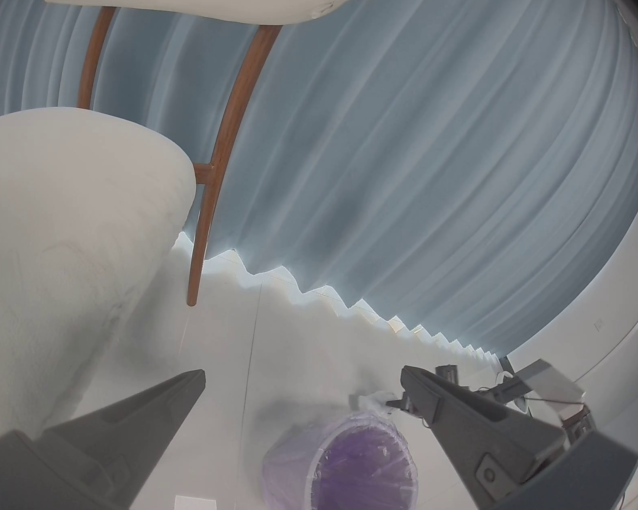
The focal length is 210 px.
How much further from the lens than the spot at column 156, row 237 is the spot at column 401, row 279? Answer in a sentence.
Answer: That's about 72.7 centimeters.
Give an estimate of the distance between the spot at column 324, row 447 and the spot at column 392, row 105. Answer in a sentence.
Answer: My estimate is 70.9 centimeters.
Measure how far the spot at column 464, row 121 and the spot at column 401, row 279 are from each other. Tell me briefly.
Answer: Estimated: 60.7 centimeters.
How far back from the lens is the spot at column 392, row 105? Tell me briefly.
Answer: Roughly 46.0 centimeters from the viewpoint.
